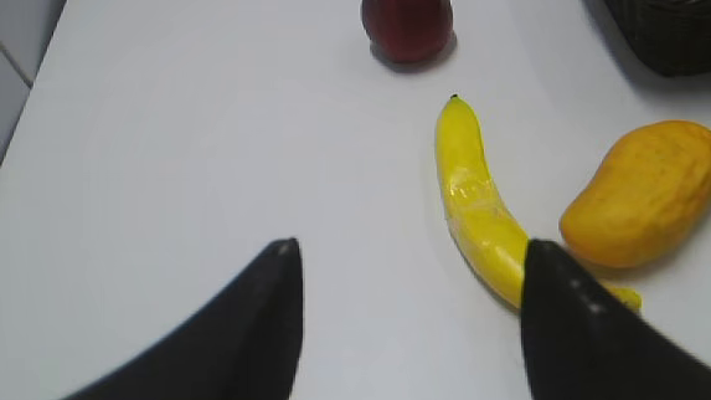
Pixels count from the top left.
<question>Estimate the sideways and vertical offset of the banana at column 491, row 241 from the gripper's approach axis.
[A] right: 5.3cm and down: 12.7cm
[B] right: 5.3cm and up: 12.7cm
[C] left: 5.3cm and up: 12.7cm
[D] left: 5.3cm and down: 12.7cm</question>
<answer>[A] right: 5.3cm and down: 12.7cm</answer>
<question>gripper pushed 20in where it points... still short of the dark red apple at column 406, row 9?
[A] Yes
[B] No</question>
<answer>[B] No</answer>
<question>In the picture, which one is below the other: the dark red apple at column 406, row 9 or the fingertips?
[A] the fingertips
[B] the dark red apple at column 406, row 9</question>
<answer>[A] the fingertips</answer>
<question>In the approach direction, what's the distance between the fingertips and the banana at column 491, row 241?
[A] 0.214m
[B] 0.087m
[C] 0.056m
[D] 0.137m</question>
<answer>[A] 0.214m</answer>
